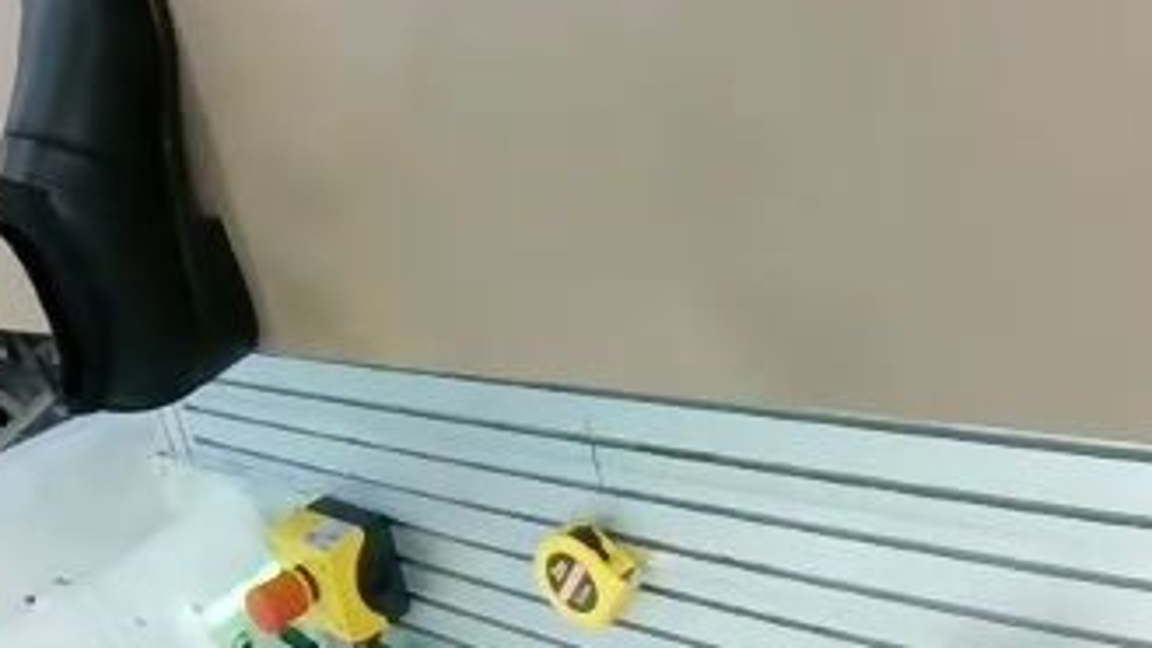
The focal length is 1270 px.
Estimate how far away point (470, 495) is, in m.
0.800
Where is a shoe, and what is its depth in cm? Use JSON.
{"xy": [131, 267], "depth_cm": 56.8}
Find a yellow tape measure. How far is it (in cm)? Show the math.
Location: (583, 565)
Edges: (550, 538), (622, 610)
Size in the image = sqrt((622 - 550)^2 + (610 - 538)^2) = 102 px
Physical size ≈ 5.8 cm
Distance = focal length * physical size / size in the image = 1270 * 5.8 / 102 = 72.2 cm
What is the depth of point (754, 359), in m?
0.406
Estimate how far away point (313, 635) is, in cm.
94.5
